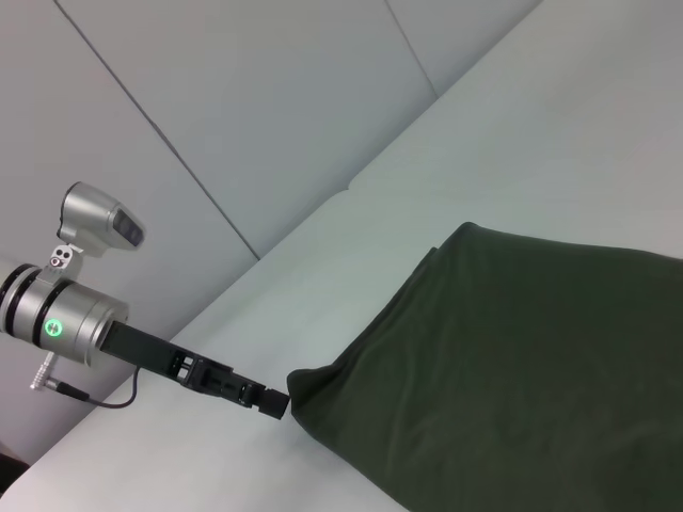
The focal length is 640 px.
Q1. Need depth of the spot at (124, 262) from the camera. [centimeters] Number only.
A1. 84.1

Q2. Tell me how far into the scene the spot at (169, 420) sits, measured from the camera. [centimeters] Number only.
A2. 68.7

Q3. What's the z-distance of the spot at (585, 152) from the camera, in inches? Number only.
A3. 24.8

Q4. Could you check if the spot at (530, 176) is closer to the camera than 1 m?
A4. yes

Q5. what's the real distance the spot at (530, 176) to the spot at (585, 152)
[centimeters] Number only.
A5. 5.5

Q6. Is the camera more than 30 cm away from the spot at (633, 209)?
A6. yes

